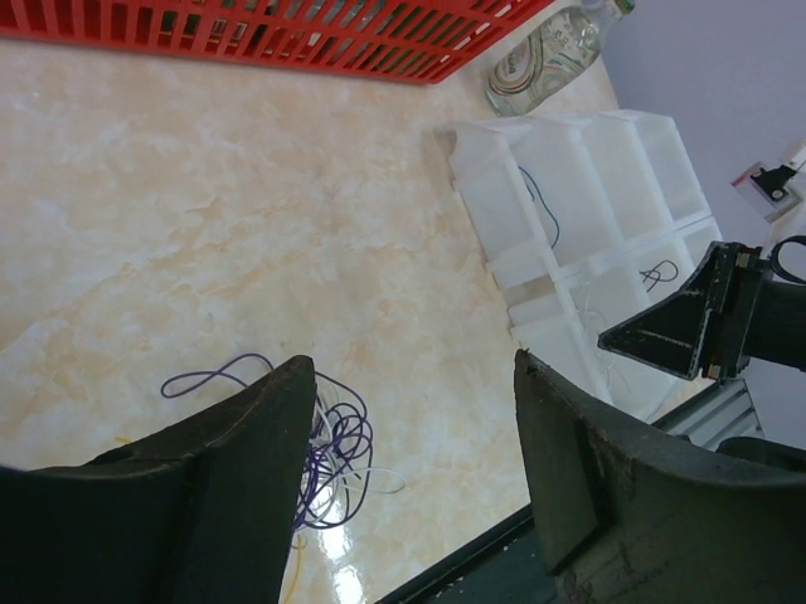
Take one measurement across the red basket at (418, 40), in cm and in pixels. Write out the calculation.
Real size: about 34.5 cm
Edges: (47, 41), (496, 41)
Size in the image = 496 - 47 = 449 px
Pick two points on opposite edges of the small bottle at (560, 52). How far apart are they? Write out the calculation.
Real size: about 6.2 cm
Edges: (538, 26), (578, 73)
Size in the image = sqrt((578 - 538)^2 + (73 - 26)^2) = 62 px
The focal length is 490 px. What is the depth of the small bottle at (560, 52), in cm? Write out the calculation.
Depth = focal length * real size / size in the image = 490 * 6.2 / 62 = 49.0 cm
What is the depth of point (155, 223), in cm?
33.1
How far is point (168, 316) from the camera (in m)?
0.321
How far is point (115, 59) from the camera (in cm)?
34.3
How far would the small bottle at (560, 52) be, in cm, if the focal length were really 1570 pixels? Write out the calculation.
Depth = focal length * real size / size in the image = 1570 * 6.2 / 62 = 157.0 cm
